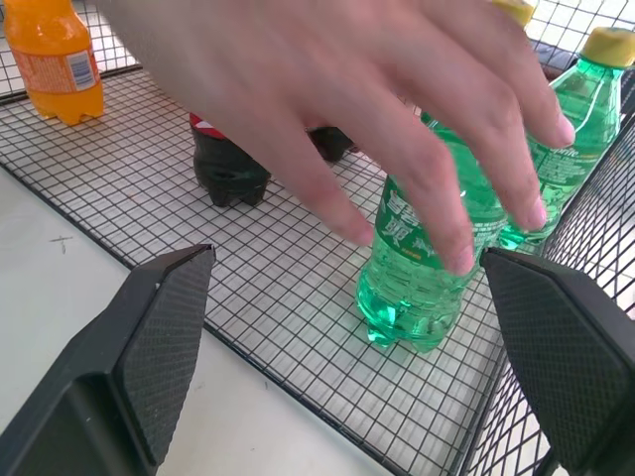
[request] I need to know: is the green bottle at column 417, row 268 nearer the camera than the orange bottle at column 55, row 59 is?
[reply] Yes.
